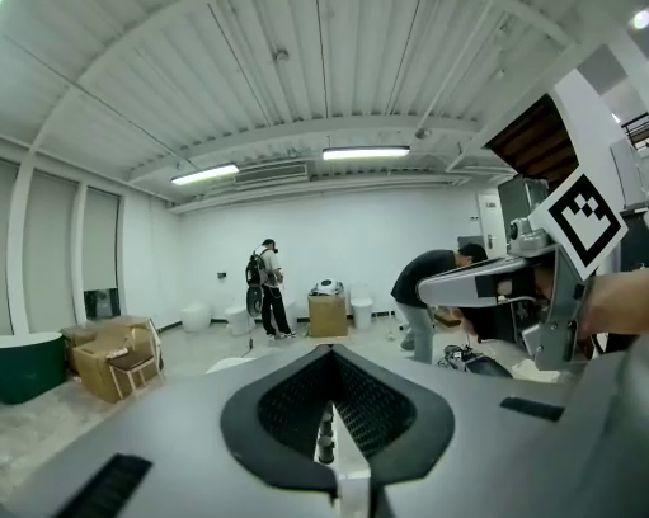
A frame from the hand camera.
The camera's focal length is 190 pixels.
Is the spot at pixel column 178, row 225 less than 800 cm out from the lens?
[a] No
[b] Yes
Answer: b
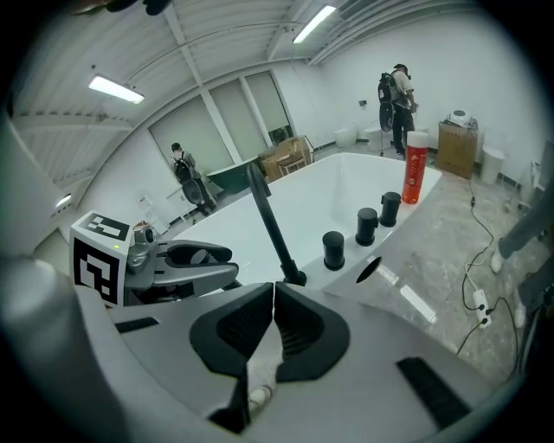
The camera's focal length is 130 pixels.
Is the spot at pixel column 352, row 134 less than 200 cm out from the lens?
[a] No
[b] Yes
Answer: a
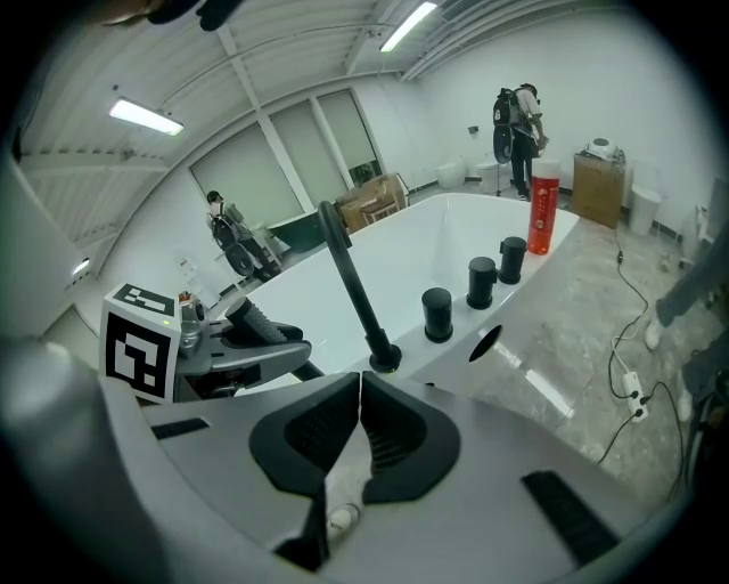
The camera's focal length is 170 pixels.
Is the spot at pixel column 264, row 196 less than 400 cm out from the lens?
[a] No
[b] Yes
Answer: b
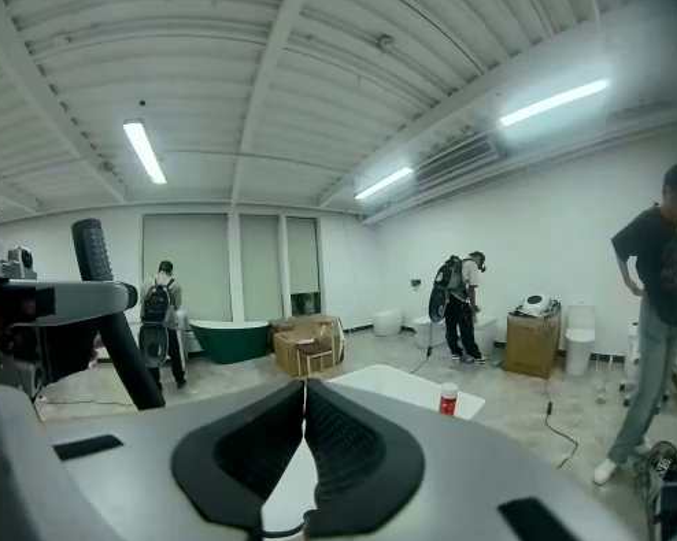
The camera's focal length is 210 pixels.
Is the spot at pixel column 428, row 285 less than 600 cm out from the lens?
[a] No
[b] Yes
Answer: b
